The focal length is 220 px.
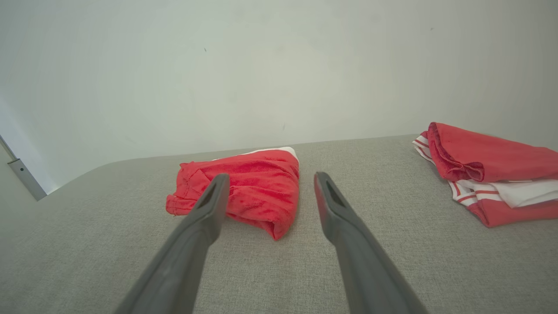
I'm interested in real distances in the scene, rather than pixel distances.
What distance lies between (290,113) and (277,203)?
1.471ft

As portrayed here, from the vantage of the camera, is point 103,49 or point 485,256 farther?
point 103,49

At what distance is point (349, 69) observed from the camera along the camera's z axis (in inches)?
21.50

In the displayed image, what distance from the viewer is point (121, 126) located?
30.17 inches

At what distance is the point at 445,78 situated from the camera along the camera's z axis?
1.683 ft

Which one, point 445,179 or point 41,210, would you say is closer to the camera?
point 445,179

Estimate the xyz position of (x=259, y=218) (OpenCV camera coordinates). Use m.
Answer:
(-0.022, 0.048, 0.226)

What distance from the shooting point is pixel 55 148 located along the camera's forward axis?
0.889 m

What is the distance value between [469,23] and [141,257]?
76.9 cm

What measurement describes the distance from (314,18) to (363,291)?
610 millimetres

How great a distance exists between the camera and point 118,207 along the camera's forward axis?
36.4 centimetres

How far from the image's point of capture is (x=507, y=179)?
0.760 ft

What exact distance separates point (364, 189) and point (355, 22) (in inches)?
17.07

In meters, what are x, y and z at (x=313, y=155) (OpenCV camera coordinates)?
(0.066, -0.037, 0.423)

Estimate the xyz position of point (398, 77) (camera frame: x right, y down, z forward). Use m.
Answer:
(0.299, -0.243, 0.533)

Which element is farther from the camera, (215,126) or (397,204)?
(215,126)

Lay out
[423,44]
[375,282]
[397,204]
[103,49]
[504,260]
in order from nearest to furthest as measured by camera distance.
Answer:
1. [375,282]
2. [504,260]
3. [397,204]
4. [423,44]
5. [103,49]

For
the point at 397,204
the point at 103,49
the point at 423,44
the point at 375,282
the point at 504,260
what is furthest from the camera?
the point at 103,49

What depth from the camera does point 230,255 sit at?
242 mm

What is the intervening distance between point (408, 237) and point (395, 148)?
8.74 inches

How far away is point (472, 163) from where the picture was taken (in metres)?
0.258

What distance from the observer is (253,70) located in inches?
23.32

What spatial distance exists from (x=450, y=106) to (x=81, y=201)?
0.883m
